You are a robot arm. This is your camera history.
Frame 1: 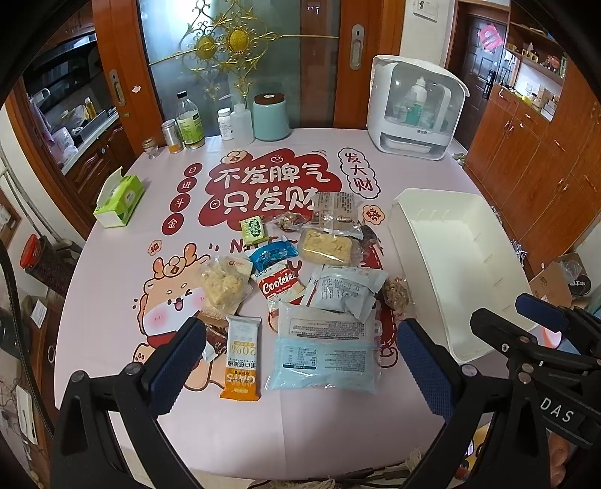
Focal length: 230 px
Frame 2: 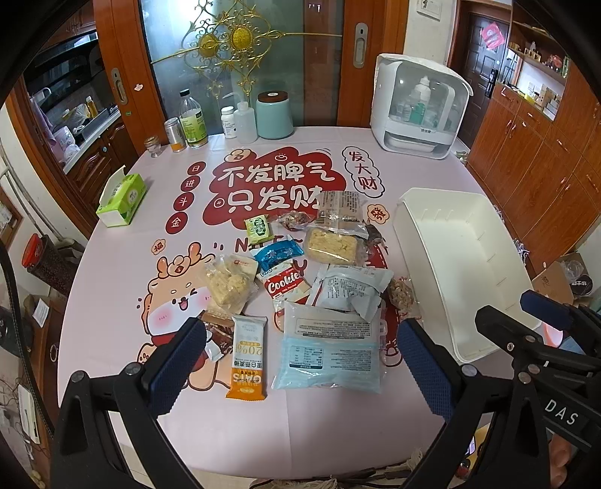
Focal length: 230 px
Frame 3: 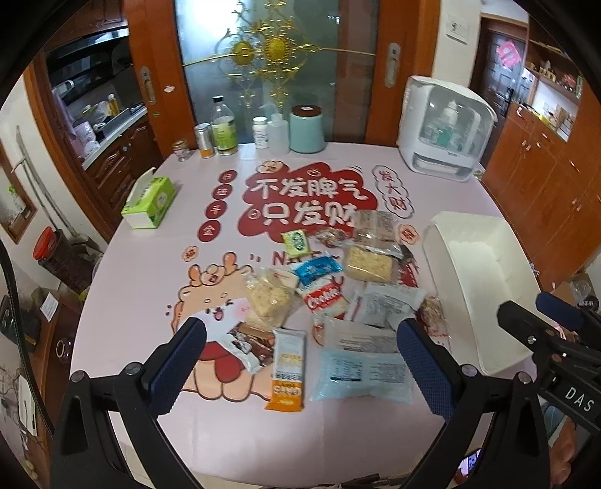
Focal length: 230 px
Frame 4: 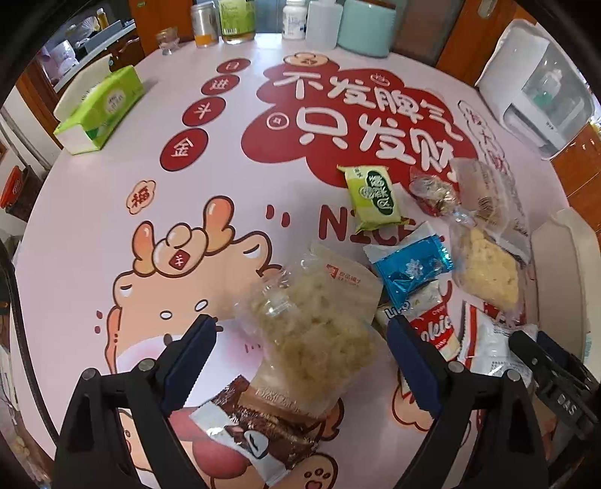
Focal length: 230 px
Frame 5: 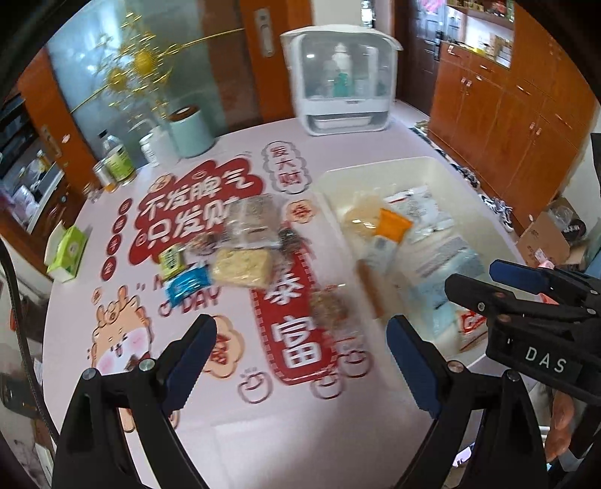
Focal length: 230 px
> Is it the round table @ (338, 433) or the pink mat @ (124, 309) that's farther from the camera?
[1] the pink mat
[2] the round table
[1] the pink mat
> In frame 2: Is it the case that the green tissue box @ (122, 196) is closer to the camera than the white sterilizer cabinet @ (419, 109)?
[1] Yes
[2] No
[1] Yes
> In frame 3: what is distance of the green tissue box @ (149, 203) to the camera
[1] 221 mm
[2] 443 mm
[2] 443 mm
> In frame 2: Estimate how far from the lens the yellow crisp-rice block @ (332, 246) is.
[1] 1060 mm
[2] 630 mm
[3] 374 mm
[3] 374 mm
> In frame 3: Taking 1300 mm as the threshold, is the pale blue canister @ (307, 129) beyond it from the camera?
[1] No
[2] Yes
[1] No
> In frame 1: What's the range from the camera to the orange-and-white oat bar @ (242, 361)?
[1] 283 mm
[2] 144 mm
[1] 283 mm
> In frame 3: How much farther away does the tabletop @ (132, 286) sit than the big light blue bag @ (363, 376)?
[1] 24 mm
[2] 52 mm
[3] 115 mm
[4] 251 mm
[3] 115 mm
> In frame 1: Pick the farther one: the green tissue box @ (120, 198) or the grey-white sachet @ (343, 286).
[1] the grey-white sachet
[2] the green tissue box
[2] the green tissue box
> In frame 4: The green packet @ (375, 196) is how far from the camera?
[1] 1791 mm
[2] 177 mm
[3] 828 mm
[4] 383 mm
[2] 177 mm
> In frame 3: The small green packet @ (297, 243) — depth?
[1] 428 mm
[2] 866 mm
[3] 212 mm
[1] 428 mm
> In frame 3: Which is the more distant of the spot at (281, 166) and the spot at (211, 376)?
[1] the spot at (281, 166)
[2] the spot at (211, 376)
[1] the spot at (281, 166)
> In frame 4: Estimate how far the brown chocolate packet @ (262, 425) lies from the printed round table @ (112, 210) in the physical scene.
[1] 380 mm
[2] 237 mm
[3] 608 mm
[2] 237 mm
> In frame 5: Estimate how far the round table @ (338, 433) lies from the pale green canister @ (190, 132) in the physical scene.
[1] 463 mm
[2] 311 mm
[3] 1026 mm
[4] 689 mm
[4] 689 mm
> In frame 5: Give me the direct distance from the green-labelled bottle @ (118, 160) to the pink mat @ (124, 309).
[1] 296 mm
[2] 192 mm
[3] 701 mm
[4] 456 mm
[4] 456 mm
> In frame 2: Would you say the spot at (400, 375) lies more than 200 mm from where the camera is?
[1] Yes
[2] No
[1] Yes
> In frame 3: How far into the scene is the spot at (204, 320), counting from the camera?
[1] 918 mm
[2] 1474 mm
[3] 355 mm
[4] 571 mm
[3] 355 mm
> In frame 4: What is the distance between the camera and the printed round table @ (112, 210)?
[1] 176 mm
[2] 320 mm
[1] 176 mm
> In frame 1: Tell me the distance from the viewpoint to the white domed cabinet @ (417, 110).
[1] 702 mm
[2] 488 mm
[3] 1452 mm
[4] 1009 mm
[2] 488 mm
